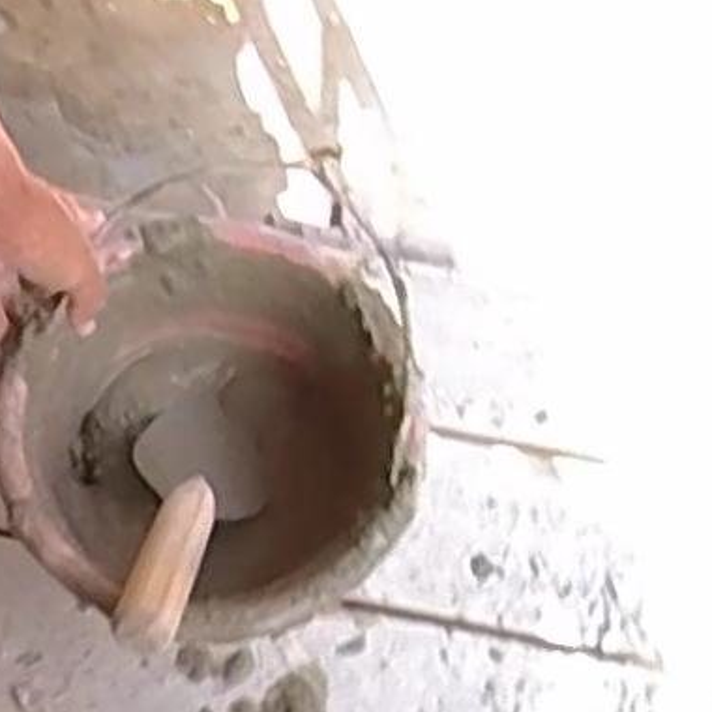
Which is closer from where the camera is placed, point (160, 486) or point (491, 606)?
point (160, 486)

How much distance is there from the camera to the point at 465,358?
92.2 cm

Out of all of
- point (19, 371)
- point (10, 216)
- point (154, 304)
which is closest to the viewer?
point (10, 216)

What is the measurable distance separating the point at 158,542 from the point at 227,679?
0.201 m

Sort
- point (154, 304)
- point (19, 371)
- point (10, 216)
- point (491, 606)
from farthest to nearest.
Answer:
point (491, 606), point (154, 304), point (19, 371), point (10, 216)

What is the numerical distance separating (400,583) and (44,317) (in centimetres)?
32.4

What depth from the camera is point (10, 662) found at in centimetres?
78.0

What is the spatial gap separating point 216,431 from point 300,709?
0.195 meters

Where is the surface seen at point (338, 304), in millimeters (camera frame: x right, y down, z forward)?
(-12, -31, 764)

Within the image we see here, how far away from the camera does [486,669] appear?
0.851 m

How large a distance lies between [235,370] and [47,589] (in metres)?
0.198

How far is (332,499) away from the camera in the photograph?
2.618 ft

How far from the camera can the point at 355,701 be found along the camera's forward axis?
0.821 metres

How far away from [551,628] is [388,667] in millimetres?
122

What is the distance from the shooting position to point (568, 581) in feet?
2.909

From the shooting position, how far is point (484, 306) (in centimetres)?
94.1

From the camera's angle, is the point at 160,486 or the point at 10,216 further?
the point at 160,486

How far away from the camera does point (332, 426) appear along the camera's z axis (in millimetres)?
791

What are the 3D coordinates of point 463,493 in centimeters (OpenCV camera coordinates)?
(7.6, 9.9, 89.0)

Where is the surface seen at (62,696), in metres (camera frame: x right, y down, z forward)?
(-0.193, 0.225, 0.780)

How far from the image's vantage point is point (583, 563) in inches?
34.98

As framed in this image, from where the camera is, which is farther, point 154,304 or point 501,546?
point 501,546

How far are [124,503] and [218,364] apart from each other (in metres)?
0.118
